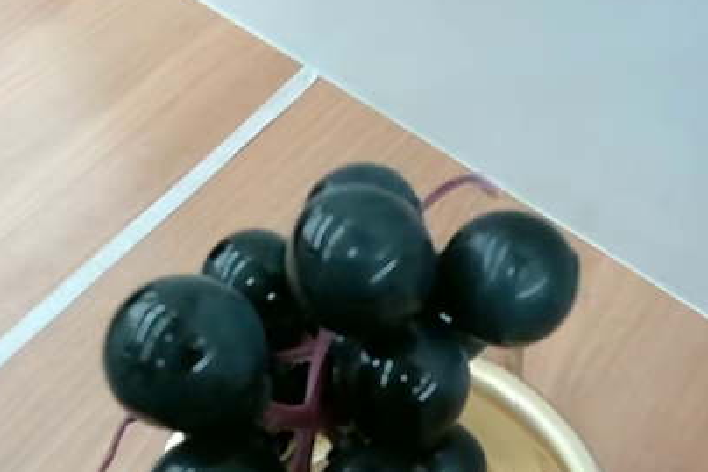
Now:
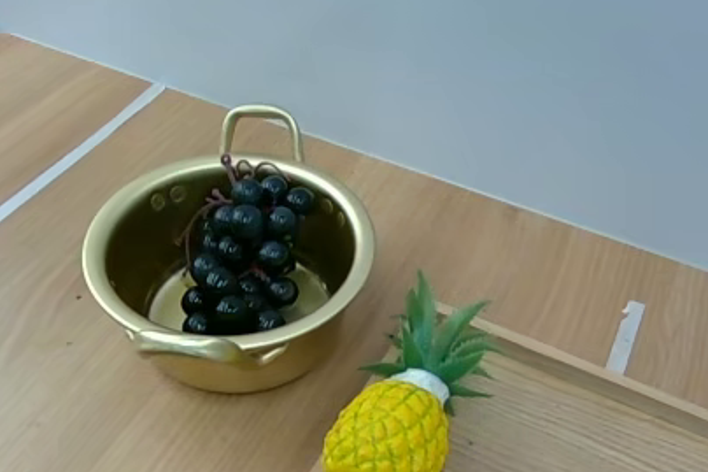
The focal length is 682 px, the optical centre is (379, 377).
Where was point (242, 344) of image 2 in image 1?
out of view
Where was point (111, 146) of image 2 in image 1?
[225, 186]
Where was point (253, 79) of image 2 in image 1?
[453, 105]
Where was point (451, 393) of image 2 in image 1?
out of view
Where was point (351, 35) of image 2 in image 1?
[648, 101]
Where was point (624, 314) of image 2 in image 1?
out of view
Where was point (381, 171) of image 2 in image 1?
[632, 296]
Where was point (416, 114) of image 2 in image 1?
out of view
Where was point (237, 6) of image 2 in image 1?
out of view
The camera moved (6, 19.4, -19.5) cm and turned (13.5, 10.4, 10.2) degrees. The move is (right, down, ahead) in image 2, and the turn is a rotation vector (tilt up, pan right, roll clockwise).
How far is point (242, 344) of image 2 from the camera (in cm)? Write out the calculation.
Match in image 1: out of view, so can't triangulate
Depth ≈ 34.5 cm
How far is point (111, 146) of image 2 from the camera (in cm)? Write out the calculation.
Match in image 1: (225, 186)
Lens distortion: small
Without the rotation = (225, 186) rotated by (-13.5, -10.4, -10.2) degrees = (77, 387)
Shift in y = 387 - 146 = 241 px
Pixels from centre = 387 - 377 = 10 px
Depth = (focal length × move down - pixels from centre × move ahead) / shift = (682 × 19.4 - 10 × (-19.5)) / 241 = (13230.8 - (-195)) / 241 = 13425.8 / 241 = 55.7 cm
